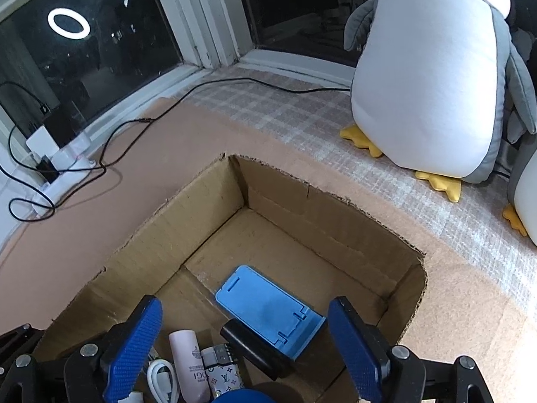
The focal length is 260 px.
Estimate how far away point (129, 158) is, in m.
0.339
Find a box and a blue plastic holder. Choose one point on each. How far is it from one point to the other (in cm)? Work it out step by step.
Box: at (243, 211), depth ≈ 23.0 cm
Blue plastic holder: at (255, 300), depth ≈ 17.7 cm
Gap across the image ≈ 6.8 cm
Depth gap = 23.0 - 17.7 = 5.3 cm
Distance = sqrt(gap across the image^2 + depth gap^2) = sqrt(6.8^2 + 5.3^2) = 8.6 cm
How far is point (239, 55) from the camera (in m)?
0.430
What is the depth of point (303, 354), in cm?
15.4
